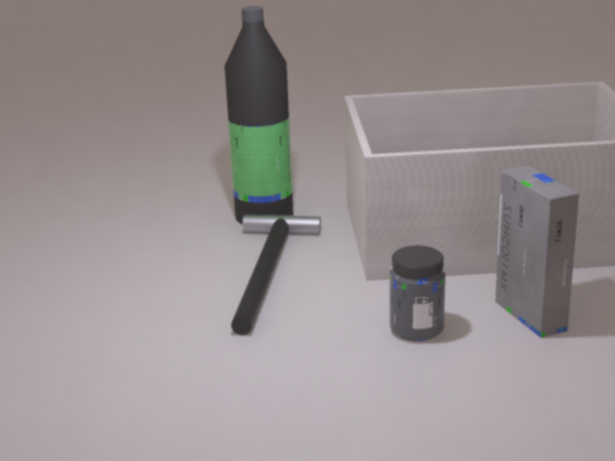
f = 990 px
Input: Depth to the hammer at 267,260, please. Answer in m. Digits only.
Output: 1.30
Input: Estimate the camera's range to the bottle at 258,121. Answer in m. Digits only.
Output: 1.38
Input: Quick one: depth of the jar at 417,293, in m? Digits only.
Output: 1.11
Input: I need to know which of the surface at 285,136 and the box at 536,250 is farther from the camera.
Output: surface at 285,136
